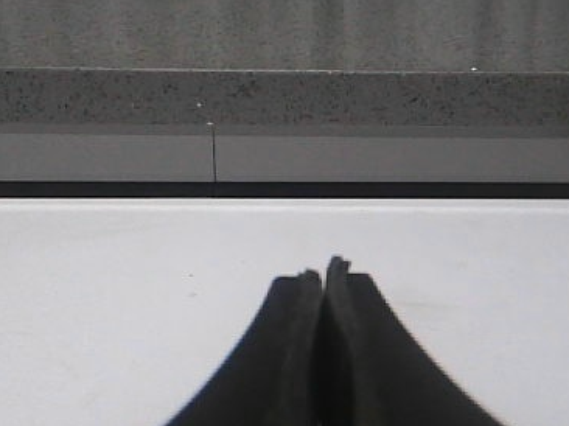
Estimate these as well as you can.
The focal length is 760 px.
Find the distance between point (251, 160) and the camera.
Depth: 537 millimeters.
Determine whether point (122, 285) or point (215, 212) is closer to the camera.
The nearer one is point (122, 285).
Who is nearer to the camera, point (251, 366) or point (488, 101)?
Point (251, 366) is the nearer one.
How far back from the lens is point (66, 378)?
Maybe 386 millimeters.
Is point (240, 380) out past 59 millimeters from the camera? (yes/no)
Yes
